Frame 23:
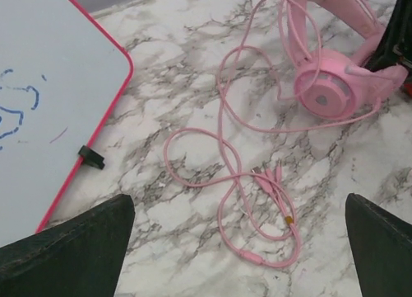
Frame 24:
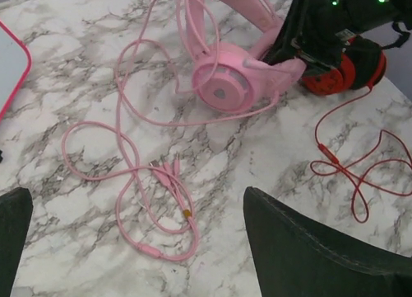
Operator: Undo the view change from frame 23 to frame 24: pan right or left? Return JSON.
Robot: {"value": "left"}
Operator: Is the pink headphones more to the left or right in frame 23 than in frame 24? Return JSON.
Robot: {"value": "right"}
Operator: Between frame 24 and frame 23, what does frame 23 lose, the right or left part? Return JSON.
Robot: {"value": "right"}
